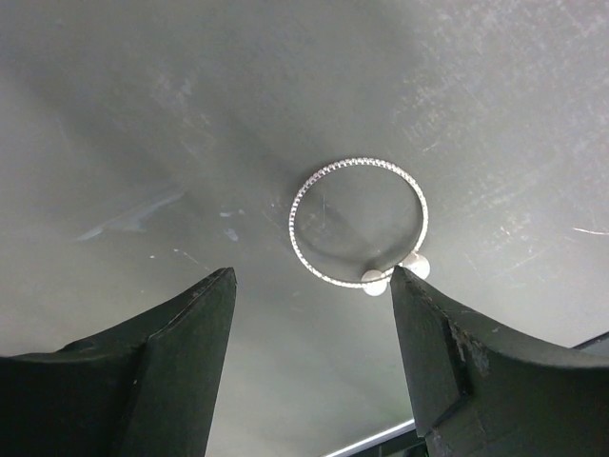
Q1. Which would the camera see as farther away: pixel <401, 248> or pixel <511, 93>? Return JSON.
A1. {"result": "pixel <401, 248>"}

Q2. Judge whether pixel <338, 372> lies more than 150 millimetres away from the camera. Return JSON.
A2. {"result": true}

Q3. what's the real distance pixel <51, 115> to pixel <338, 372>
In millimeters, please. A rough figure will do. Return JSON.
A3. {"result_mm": 187}

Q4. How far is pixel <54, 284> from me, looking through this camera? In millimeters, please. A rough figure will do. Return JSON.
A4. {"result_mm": 179}

